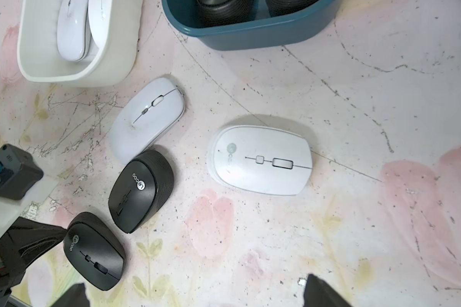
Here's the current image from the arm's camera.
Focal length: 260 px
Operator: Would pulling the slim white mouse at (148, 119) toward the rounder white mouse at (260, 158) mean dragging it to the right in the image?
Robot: yes
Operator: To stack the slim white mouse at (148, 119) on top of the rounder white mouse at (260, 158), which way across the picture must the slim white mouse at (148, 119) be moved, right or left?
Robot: right
